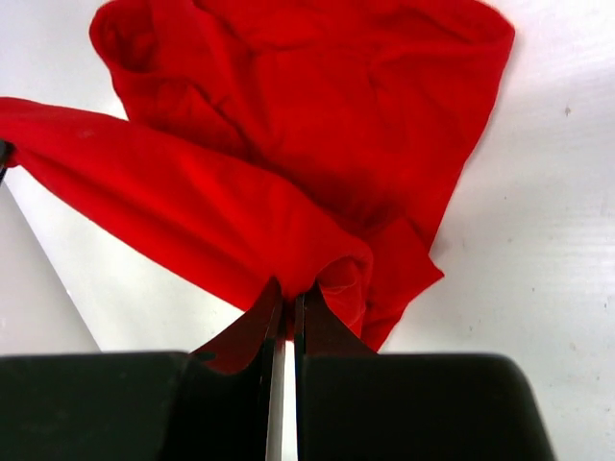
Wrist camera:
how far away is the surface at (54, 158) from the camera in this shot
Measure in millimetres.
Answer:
It's 179mm away.
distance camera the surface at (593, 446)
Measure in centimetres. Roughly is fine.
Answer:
The camera is 21cm from the surface at (593, 446).
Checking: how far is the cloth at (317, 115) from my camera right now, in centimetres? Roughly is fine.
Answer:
Looks like 22cm.
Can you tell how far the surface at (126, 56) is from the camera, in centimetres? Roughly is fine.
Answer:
27cm from the camera.
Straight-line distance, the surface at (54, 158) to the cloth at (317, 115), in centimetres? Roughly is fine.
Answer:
Looks like 14cm.
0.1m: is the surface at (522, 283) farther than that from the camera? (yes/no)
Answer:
Yes.
